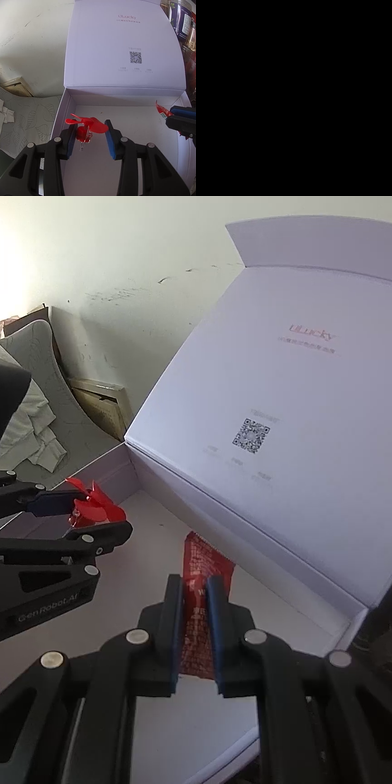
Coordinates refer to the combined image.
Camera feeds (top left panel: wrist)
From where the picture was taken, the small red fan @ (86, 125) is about 0.101 meters away.
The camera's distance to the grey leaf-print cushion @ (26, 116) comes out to 0.466 meters.
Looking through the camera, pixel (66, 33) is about 0.273 meters away.
